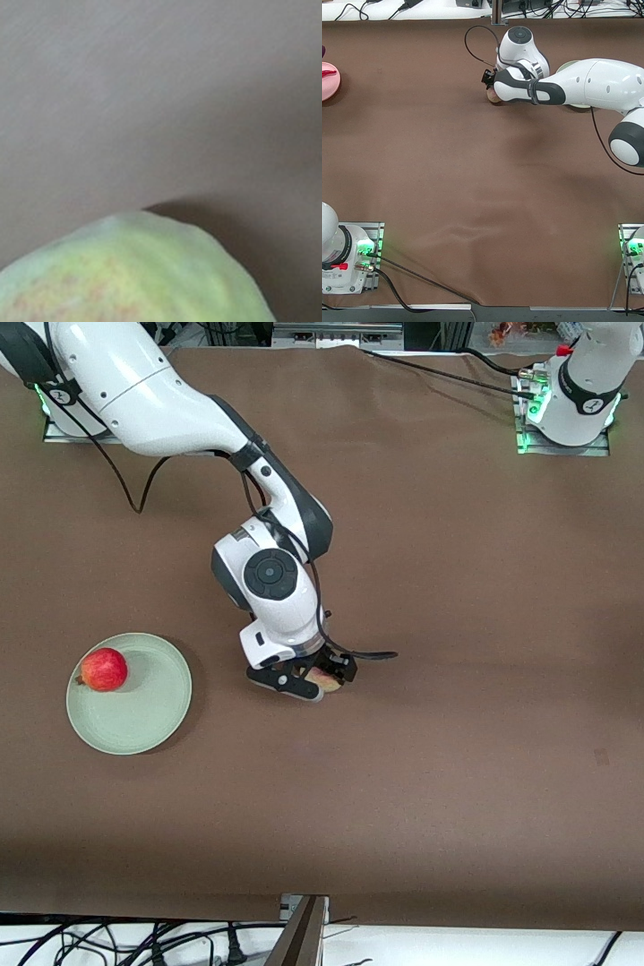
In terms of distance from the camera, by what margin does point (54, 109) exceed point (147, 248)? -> Something like 4.4 cm.
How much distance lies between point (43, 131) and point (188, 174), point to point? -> About 4.6 cm apart.
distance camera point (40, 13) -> I'd estimate 18.0 cm.
